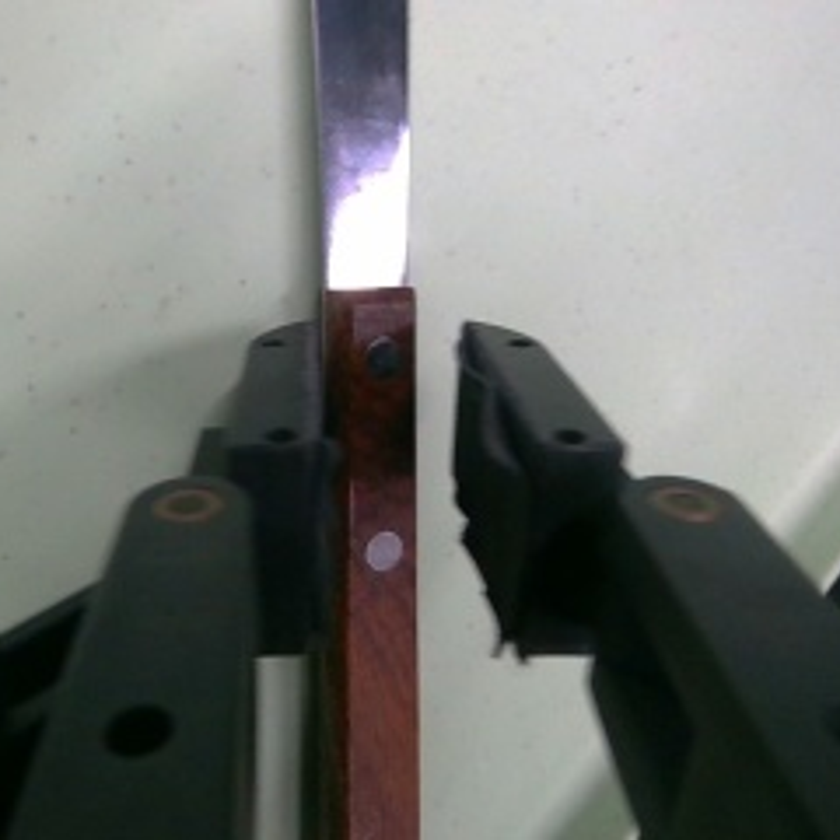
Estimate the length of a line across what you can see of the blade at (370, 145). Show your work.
Real size ~ 1.2 cm
Opposite edges: (323, 145), (407, 145)
Apparent size = 407 - 323 = 84 px
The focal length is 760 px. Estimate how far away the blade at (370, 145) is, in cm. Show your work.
Depth = focal length * real size / apparent size = 760 * 1.2 / 84 = 10.9 cm
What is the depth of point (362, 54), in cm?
9.8
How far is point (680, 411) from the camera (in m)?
0.148
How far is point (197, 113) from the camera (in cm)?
10.0
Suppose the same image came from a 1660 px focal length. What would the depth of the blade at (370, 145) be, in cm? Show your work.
Depth = focal length * real size / apparent size = 1660 * 1.2 / 84 = 23.7 cm
